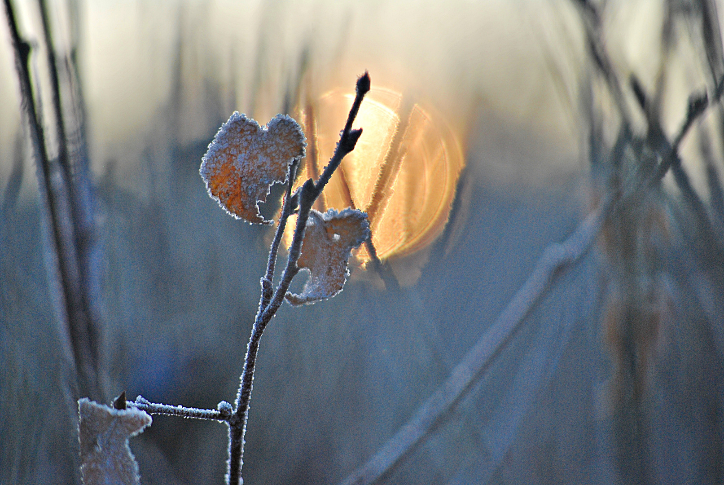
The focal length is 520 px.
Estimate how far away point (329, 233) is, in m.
0.13
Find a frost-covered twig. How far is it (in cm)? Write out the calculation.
Pixel: (182, 410)
Edge pixels: (116, 407), (231, 413)
Size in pixels = sqrt((231 - 116)^2 + (413 - 407)^2) = 115 px
Physical size: about 2.7 cm
Depth = focal length * physical size / size in pixels = 520 * 2.7 / 115 = 12.2 cm
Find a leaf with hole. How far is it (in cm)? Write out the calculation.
Pixel: (329, 252)
Edge pixels: (303, 304), (348, 209)
Size in pixels = sqrt((348 - 303)^2 + (304 - 209)^2) = 105 px
Physical size: about 2.7 cm
Depth = focal length * physical size / size in pixels = 520 * 2.7 / 105 = 13.4 cm
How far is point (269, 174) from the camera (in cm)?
13.4
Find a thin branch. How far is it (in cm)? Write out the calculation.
Pixel: (279, 235)
Edge pixels: (262, 310), (297, 158)
Size in pixels = sqrt((297 - 262)^2 + (310 - 158)^2) = 156 px
Physical size: about 3.7 cm
Depth = focal length * physical size / size in pixels = 520 * 3.7 / 156 = 12.3 cm
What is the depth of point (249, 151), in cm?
13.5
